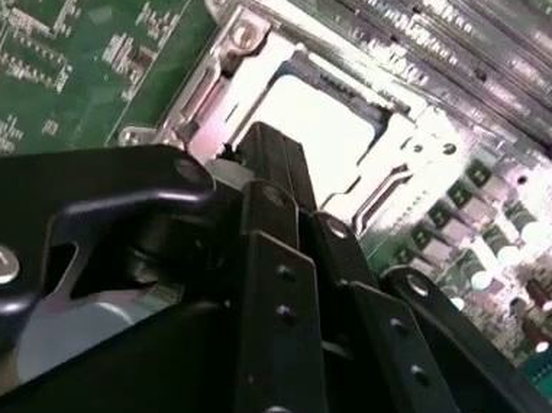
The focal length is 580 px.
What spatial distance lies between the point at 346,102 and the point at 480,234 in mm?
78

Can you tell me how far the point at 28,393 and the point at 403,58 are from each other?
0.157 metres

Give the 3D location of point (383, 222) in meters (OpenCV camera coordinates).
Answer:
(0.039, 0.006, 0.218)

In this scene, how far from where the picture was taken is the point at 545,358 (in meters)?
0.257

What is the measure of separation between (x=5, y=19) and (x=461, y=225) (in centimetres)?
16.9

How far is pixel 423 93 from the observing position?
192 millimetres

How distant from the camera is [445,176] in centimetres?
21.0

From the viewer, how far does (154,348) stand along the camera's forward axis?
75 mm

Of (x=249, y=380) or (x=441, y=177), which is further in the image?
(x=441, y=177)

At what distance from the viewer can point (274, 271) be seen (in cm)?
9.1

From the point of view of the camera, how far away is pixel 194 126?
18.6 cm

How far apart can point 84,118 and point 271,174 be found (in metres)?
0.087

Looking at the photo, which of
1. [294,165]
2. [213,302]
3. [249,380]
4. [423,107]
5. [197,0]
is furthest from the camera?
[423,107]

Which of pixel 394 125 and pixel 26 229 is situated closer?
pixel 26 229

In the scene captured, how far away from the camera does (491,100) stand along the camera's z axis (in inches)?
7.68

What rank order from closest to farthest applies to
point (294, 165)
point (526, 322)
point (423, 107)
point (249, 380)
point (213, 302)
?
point (249, 380) < point (213, 302) < point (294, 165) < point (423, 107) < point (526, 322)

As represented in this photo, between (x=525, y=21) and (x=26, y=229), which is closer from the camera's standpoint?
(x=26, y=229)

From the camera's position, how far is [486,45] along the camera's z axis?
18.5 cm

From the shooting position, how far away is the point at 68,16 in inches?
6.74

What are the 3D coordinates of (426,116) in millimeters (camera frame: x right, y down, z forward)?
(50, -30, 196)

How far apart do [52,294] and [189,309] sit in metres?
0.024

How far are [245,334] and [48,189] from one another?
38mm

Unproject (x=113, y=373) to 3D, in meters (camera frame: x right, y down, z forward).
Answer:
(-0.020, 0.020, 0.068)
